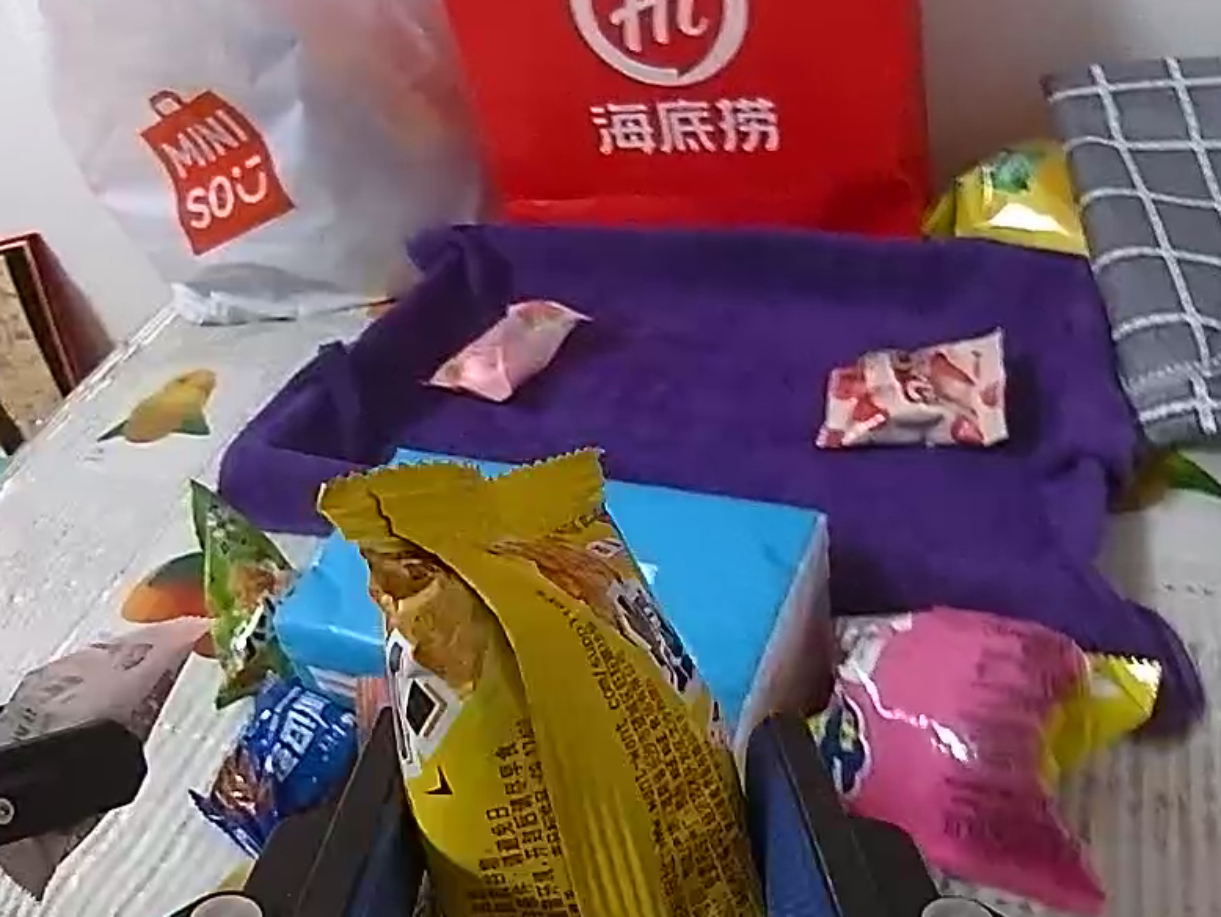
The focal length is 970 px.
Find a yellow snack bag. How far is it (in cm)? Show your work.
Position in the image: (576, 807)
Edges: (407, 770), (724, 730)
Size in pixels = sqrt((724 - 407)**2 + (770 - 730)**2) = 320 px
True size ~ 3.6 cm
Distance from the camera = focal length * true size / size in pixels = 970 * 3.6 / 320 = 10.9 cm
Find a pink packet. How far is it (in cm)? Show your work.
Position in the image: (524, 339)
Edges: (465, 390), (563, 305)
Size in pixels = sqrt((563 - 465)**2 + (390 - 305)**2) = 130 px
True size ~ 6.1 cm
Distance from the camera = focal length * true size / size in pixels = 970 * 6.1 / 130 = 45.5 cm
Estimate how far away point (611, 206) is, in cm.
49.1
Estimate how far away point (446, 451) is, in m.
0.426
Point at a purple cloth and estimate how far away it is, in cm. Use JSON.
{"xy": [708, 347], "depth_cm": 44.9}
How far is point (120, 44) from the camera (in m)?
0.439
